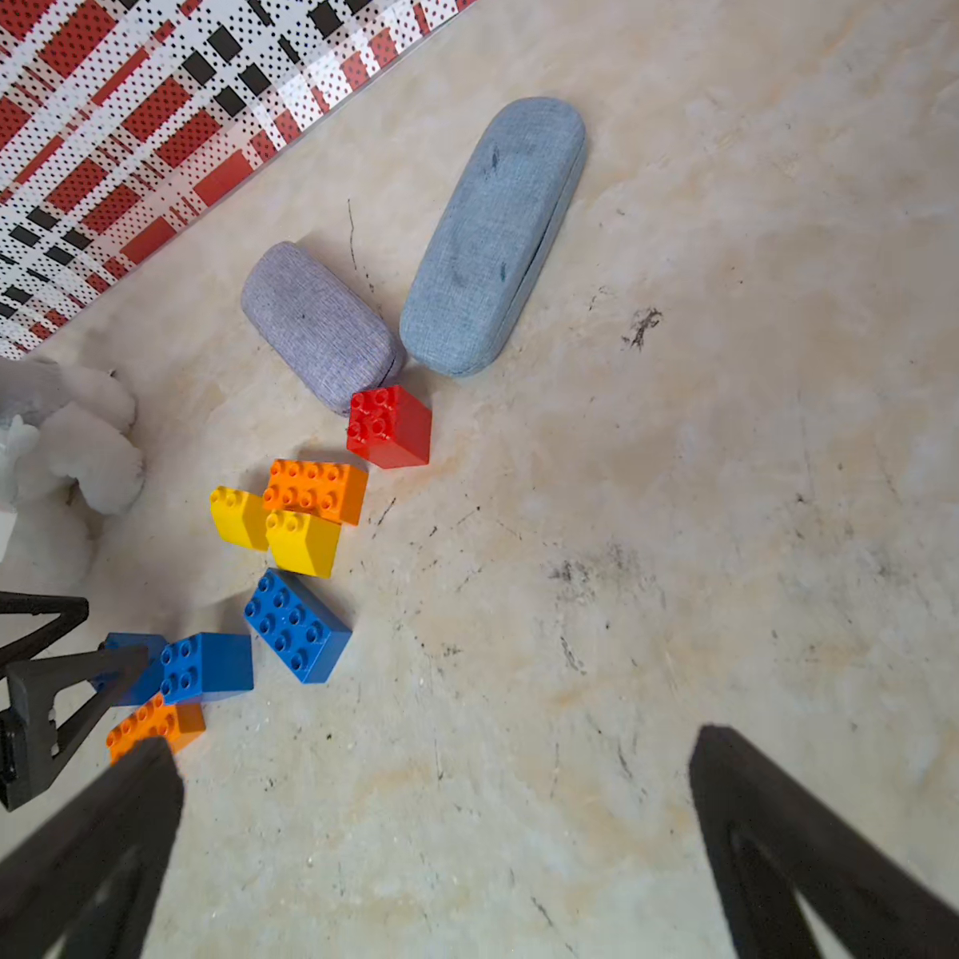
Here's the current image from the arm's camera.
- whats the distance gripper tips -> the plush dog
Use inches.
- 16.0 inches
- How far apart are the fingertips and the orange brick at (321, 491), in inches?
- 9.6 inches
